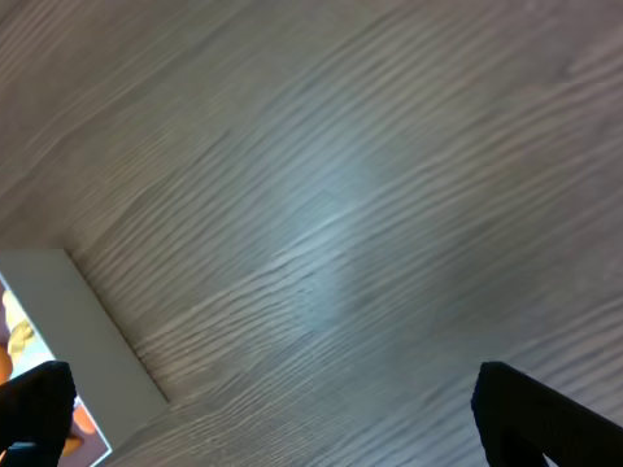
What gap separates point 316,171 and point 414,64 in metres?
0.119

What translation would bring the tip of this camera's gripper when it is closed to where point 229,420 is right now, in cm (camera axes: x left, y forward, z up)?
(6.6, 28.5, -13.7)

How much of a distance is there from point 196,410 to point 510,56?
15.93 inches

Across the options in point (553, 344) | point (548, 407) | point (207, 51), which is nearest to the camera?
point (548, 407)

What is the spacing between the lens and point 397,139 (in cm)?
35.8

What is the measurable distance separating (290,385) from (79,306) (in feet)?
0.680

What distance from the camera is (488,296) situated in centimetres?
34.9

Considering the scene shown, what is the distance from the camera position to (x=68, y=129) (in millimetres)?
402

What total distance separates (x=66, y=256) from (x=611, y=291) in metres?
0.473

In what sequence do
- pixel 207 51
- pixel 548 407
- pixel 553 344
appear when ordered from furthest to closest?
1. pixel 207 51
2. pixel 553 344
3. pixel 548 407

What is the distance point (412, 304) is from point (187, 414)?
229mm

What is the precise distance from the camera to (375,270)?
36.1 cm

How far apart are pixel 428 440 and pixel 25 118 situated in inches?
19.41

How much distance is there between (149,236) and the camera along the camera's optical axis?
1.277 feet

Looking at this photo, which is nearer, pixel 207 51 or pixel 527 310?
pixel 527 310

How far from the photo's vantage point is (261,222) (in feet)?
1.227

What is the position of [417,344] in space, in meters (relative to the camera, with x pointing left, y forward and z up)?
(-0.086, 0.357, -0.091)

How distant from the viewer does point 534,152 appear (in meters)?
0.344

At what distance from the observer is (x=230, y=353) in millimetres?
379

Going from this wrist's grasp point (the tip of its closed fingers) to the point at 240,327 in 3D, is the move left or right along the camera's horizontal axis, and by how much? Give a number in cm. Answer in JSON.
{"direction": "left", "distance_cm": 5.4}

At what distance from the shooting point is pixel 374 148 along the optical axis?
36.0cm

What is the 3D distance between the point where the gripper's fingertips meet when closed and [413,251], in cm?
27.9

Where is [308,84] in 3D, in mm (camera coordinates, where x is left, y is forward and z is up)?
(4, 368, 129)

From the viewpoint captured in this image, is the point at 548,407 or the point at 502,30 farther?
the point at 502,30

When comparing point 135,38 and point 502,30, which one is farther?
point 135,38

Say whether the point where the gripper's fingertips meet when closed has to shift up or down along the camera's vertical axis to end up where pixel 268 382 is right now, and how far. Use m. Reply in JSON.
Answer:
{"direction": "down", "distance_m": 0.098}

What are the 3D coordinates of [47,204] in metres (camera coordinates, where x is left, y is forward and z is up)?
(0.272, 0.406, 0.030)
